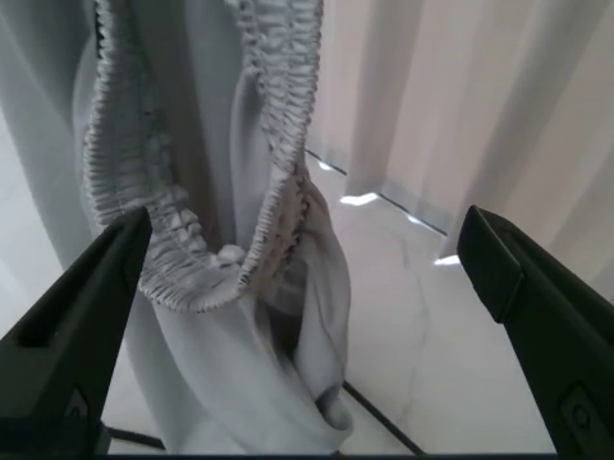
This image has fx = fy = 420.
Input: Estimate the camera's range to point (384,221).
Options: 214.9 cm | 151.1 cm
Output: 151.1 cm
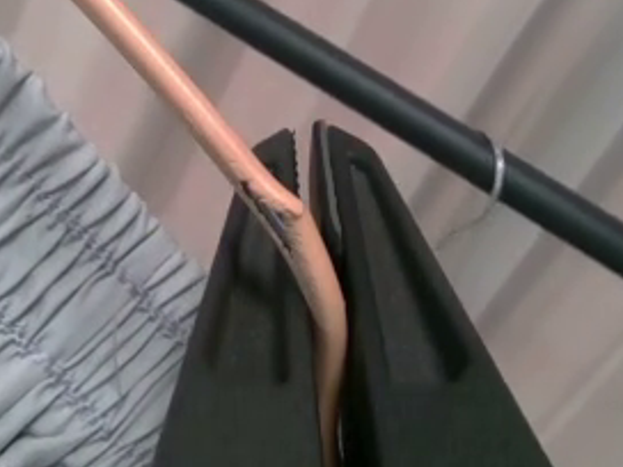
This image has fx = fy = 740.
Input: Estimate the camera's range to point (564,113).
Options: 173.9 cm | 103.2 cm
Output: 103.2 cm
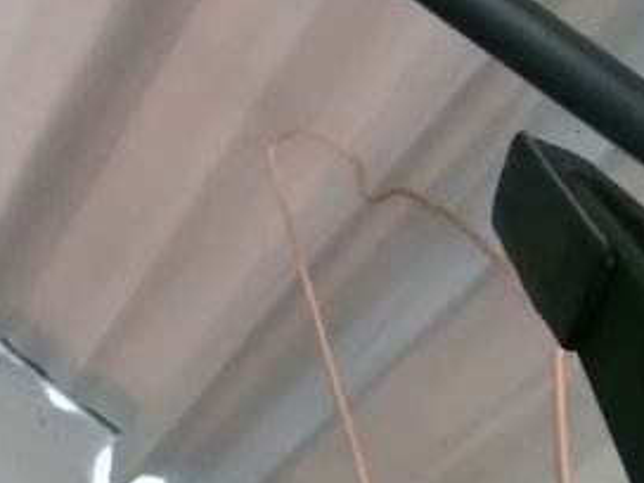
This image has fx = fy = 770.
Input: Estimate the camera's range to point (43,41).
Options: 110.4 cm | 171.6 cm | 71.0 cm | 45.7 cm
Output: 110.4 cm
